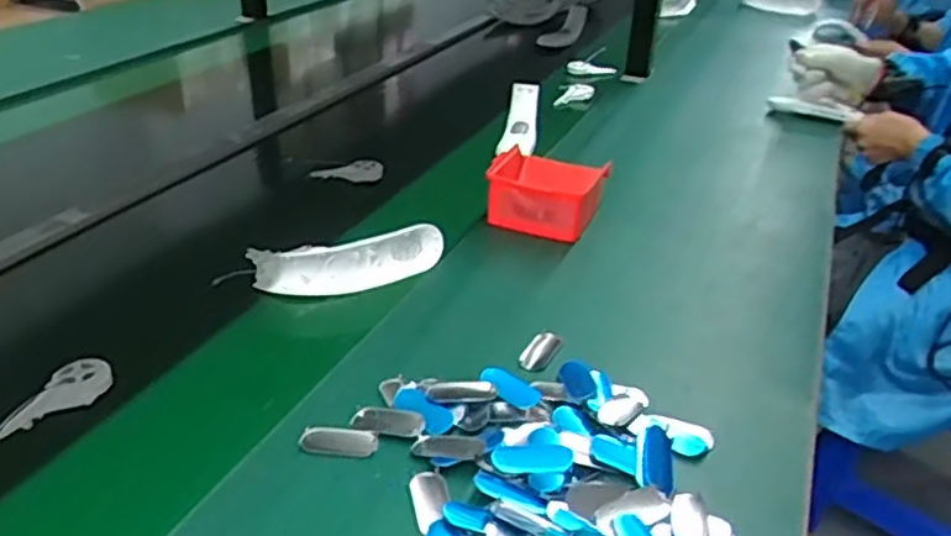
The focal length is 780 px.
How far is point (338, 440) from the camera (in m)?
0.603
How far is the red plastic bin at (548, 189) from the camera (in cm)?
95.7
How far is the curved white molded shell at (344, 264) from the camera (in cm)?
82.4
